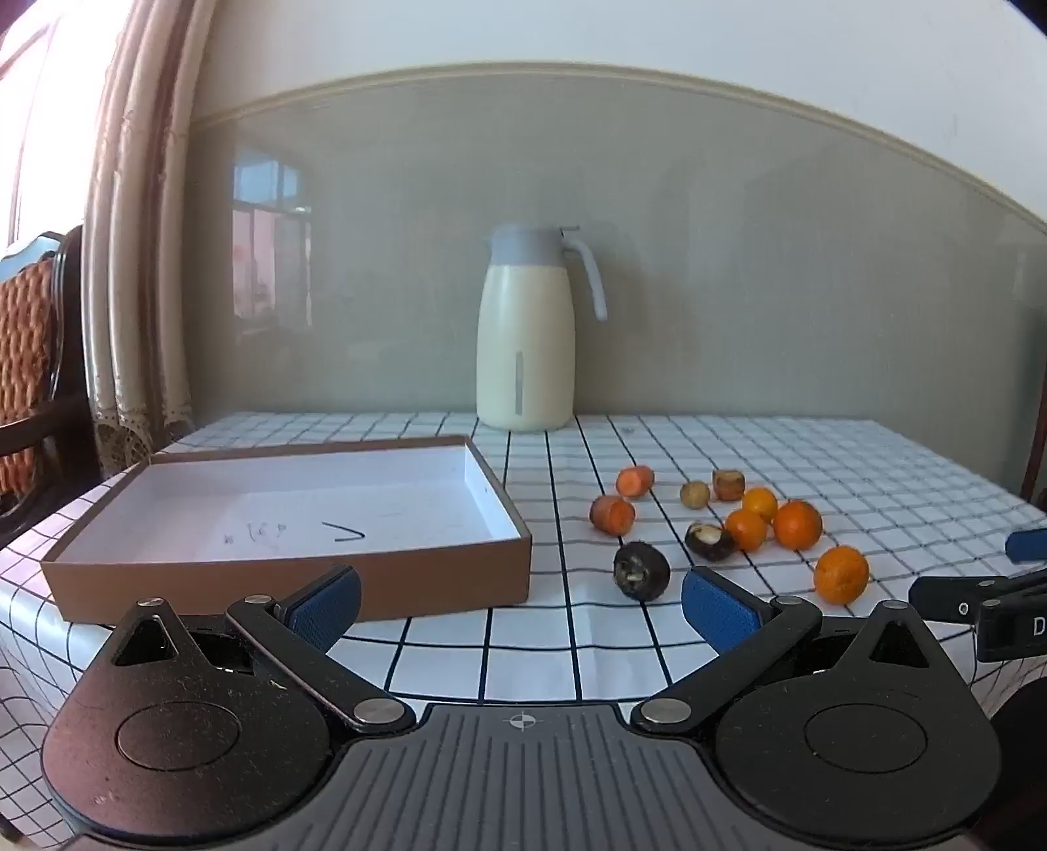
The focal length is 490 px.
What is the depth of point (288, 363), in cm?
72.2
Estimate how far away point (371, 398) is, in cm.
73.8
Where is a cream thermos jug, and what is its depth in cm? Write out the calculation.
Pixel: (525, 341)
Endpoints: (537, 431), (546, 227)
Apparent size = √((546 − 537)² + (431 − 227)²) = 204 px
Actual size ≈ 26.4 cm
Depth = focal length × actual size ÷ apparent size = 490 × 26.4 ÷ 204 = 63.4 cm
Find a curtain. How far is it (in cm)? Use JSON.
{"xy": [131, 262], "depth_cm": 54.3}
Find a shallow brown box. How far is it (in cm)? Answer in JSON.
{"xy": [288, 577], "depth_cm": 23.8}
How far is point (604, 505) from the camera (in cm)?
37.1
